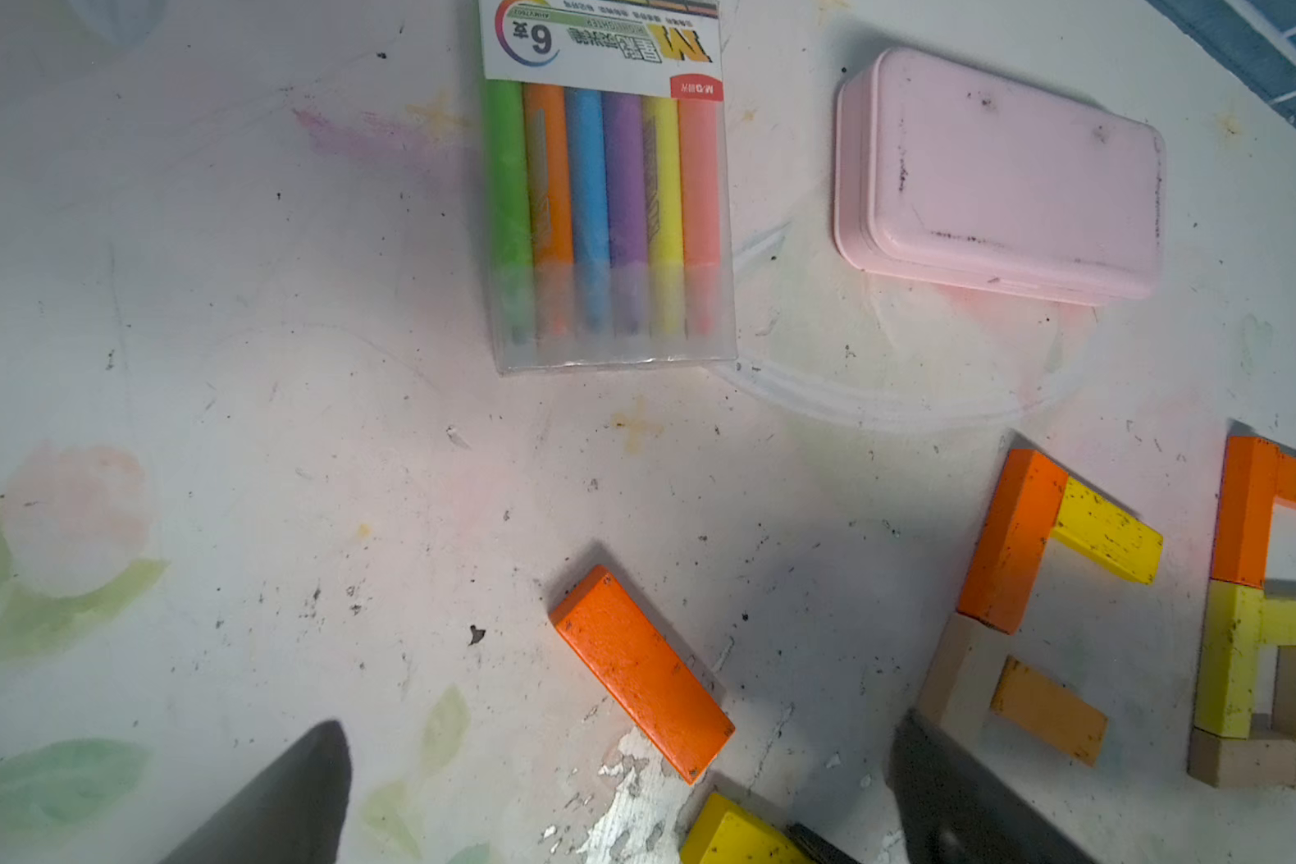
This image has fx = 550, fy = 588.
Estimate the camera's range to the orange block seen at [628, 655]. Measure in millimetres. about 218 mm
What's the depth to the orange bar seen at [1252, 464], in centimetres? about 35.3 cm
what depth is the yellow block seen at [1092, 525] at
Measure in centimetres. about 30.2 cm
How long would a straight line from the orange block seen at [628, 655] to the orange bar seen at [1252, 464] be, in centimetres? about 42.8 cm
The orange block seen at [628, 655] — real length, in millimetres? about 91 mm
